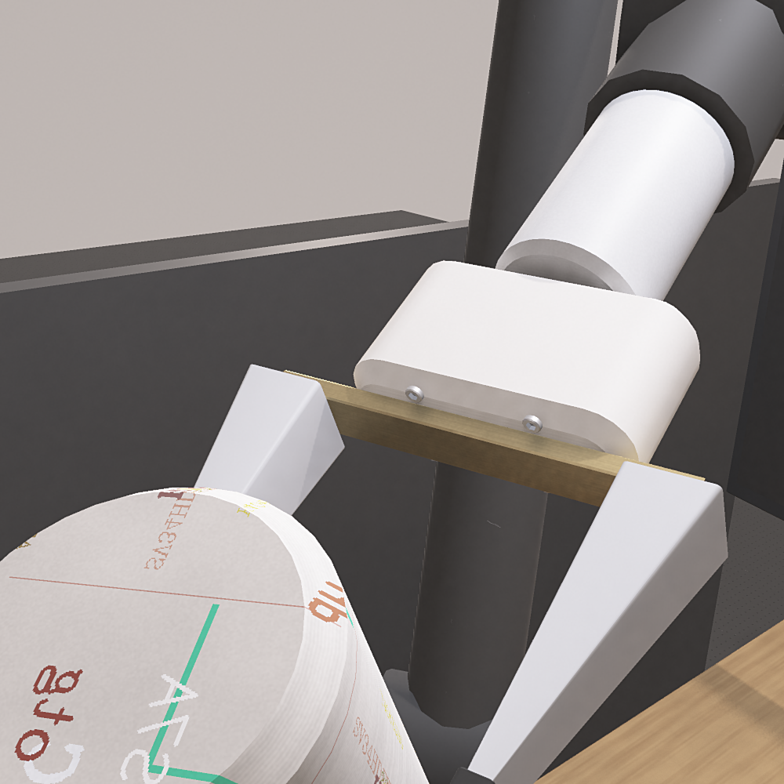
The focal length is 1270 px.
[request] Could you figure out which of the spot at pixel (619, 105) and the spot at pixel (350, 450) is farther away?
[reply] spot at pixel (350, 450)
[request] Could you figure out which of the spot at pixel (290, 760) and the spot at pixel (401, 440) is farther away?
[reply] spot at pixel (401, 440)
[request] Could you figure out which of the spot at pixel (220, 705) and the spot at pixel (745, 705) is farther away?
[reply] spot at pixel (745, 705)
[request] Along the viewing direction, how far away is the spot at pixel (493, 374)? [cm] Number only.
[reply] 32.0
[request] How far apart, point to point, are the spot at pixel (619, 105) and the spot at pixel (745, 705)? [cm] Number only.
[reply] 72.8
[request] Give the 3D distance separating the spot at pixel (401, 440) and the spot at pixel (493, 374). [cm] Number only.
[reply] 3.3
